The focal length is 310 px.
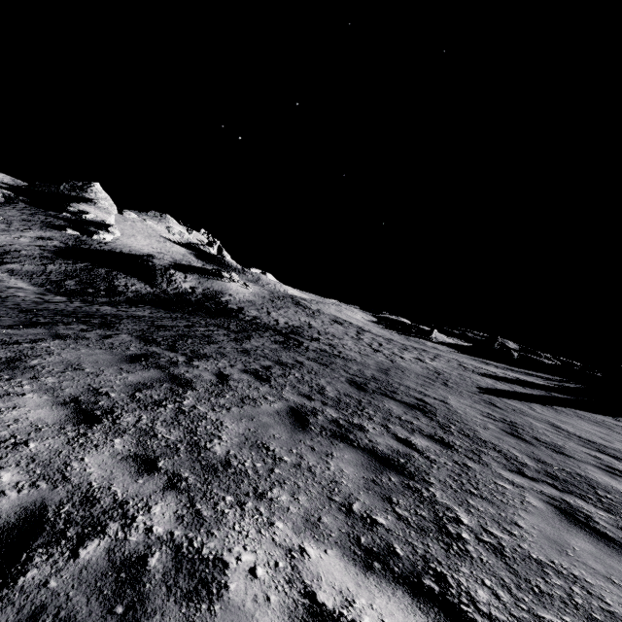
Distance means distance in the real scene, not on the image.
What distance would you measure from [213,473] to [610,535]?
487 centimetres

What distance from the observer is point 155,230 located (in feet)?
258

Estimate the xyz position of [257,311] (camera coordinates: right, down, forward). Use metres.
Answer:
(-5.28, 0.05, 30.47)

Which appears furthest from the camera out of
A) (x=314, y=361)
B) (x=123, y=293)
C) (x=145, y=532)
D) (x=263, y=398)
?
(x=123, y=293)

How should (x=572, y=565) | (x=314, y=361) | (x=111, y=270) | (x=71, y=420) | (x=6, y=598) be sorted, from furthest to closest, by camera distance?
(x=111, y=270), (x=314, y=361), (x=71, y=420), (x=572, y=565), (x=6, y=598)

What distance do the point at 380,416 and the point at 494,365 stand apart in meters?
41.0

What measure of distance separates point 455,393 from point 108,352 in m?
11.5

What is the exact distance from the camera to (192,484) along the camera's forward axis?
3.01 meters

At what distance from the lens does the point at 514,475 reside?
16.9 ft

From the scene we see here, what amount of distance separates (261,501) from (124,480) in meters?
1.26

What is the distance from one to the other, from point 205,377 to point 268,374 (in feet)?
6.28

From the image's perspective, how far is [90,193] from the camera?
238 ft

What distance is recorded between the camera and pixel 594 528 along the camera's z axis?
154 inches

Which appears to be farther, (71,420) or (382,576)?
(71,420)

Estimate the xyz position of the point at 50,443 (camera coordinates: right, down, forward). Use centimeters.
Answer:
(-260, 132, 310)

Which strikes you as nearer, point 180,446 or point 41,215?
point 180,446

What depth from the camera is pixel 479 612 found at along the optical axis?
2244 millimetres

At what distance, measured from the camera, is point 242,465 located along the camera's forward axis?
3562mm

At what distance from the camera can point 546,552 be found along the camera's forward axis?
312 centimetres

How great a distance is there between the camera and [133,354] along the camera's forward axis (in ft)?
24.3

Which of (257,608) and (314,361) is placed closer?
(257,608)

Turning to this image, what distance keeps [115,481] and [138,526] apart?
652 millimetres

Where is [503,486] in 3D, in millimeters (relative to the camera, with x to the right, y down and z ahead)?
(2825, 2569, 4555)
